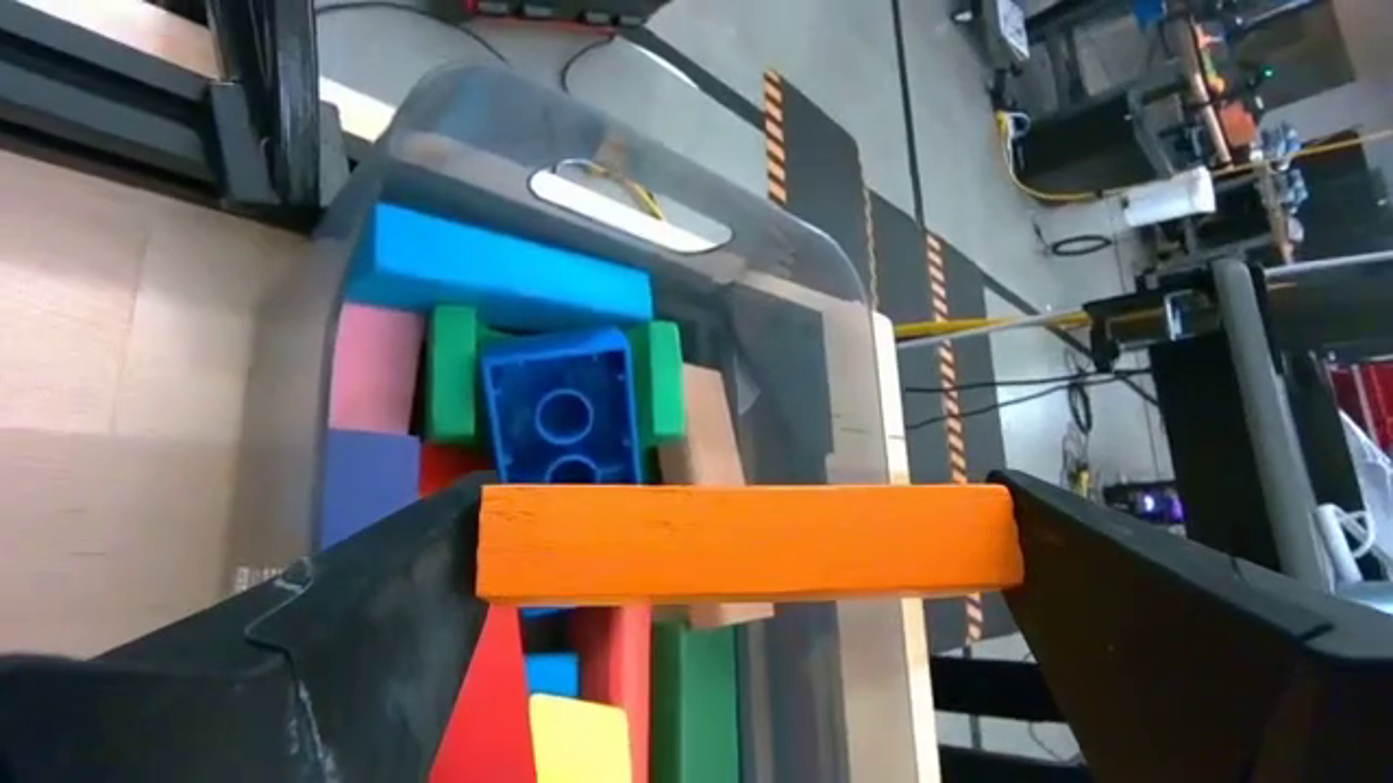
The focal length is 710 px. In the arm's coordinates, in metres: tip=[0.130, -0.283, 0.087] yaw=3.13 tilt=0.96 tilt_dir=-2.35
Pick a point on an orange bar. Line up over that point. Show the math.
Orange bar: pixel (749, 542)
Where the gripper would land: (761, 507)
Offset right in the picture ≈ -0.015 m
Offset up in the picture ≈ -0.006 m
Picture right, in the arm's axes = (cos(yaw), sin(yaw)) = (cos(3.13), sin(3.13)) = (-1.000, 0.012)
Picture up, in the arm's axes = (-sin(yaw), cos(yaw)) = (-0.012, -1.000)
Move = offset right * picture right + offset up * picture up = -0.015 * (-1.000, 0.012) + (-0.006) * (-0.012, -1.000) = (0.015, 0.006) m
New position = tip + move = (0.130, -0.283) + (0.015, 0.006) = (0.145, -0.277) m
Length of the move = sqrt(0.015^2 + 0.006^2) = 0.016 m
Lined up before the move (within 0.02 m)? 0.016 < 0.02, so yes
